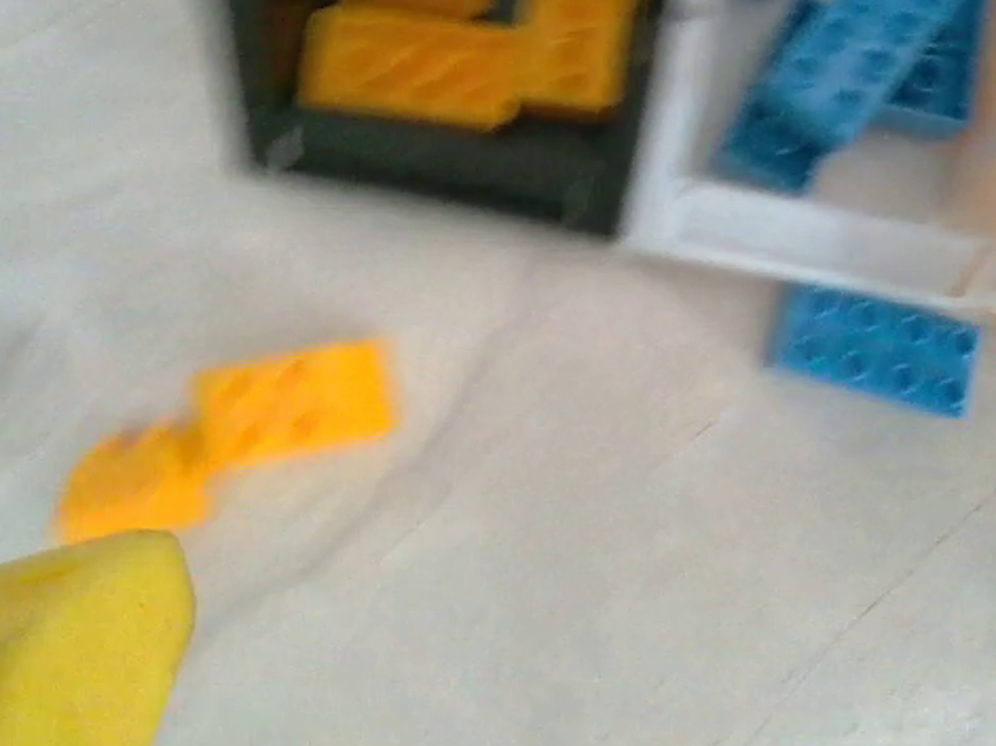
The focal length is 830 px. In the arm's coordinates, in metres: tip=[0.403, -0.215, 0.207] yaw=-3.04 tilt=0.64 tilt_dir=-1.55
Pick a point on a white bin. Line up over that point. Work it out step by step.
White bin: at (823, 254)
Where the gripper would land: (569, 471)
Error right in the picture ~ 0.076 m
Error up in the picture ~ 0.067 m
Picture right, in the arm's axes = (cos(yaw), sin(yaw)) = (cos(-3.04), sin(-3.04)) = (-0.995, -0.101)
Picture up, in the arm's axes = (-sin(yaw), cos(yaw)) = (0.101, -0.995)
Move = error right * picture right + error up * picture up = 0.076 * (-0.995, -0.101) + 0.067 * (0.101, -0.995) = (-0.069, -0.074) m
Goal = tip + move = (0.403, -0.215) + (-0.069, -0.074) = (0.334, -0.289) m
Distance to move = sqrt((-0.069)**2 + (-0.074)**2) = 0.101 m
Lined up already (within 0.02 m)? 0.101 >= 0.02, so no
